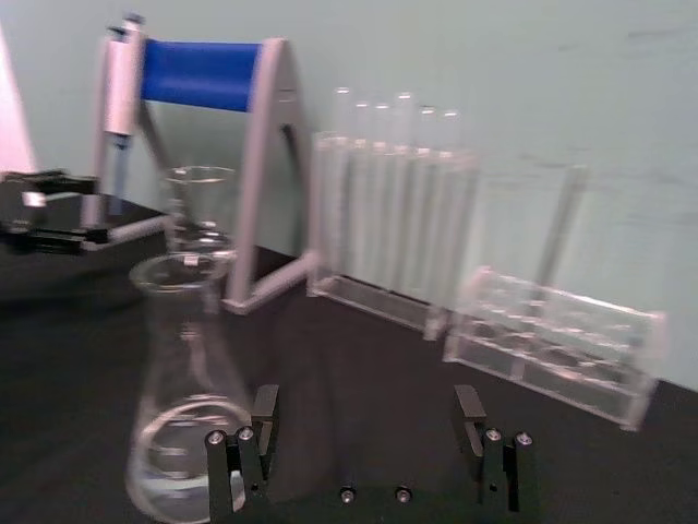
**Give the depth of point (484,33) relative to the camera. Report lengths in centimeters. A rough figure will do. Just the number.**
39

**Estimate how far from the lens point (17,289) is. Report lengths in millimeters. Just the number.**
478

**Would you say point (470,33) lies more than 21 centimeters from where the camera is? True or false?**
true

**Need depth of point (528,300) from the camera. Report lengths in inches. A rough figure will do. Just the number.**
17

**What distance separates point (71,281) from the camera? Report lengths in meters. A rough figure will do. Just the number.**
0.50

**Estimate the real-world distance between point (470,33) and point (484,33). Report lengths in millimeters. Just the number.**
13

